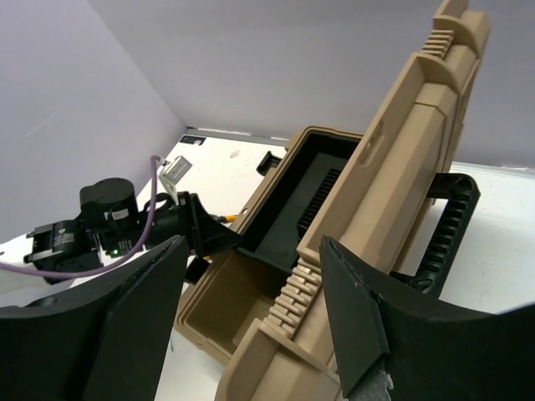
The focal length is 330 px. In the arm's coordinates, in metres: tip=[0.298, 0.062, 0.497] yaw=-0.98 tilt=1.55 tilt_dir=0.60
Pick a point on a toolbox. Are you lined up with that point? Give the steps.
Toolbox: pixel (354, 188)
Where the gripper would land if lowered straight down: (305, 305)
Gap right in the image ~ 0.044 m
Gap up in the image ~ 0.082 m
Image right, in the arm's axes = (cos(yaw), sin(yaw)) = (cos(-0.98), sin(-0.98)) = (0.557, -0.830)
Image up, in the arm's axes = (-sin(yaw), cos(yaw)) = (0.830, 0.557)
Move = gap right * image right + gap up * image up = 0.044 * (0.557, -0.830) + 0.082 * (0.830, 0.557) = (0.093, 0.009) m
Target = tip + move = (0.298, 0.062) + (0.093, 0.009) = (0.391, 0.071) m
Length of the move = sqrt(0.093**2 + 0.009**2) = 0.093 m
Lined up (within 0.02 m)? 0.093 >= 0.02, so no
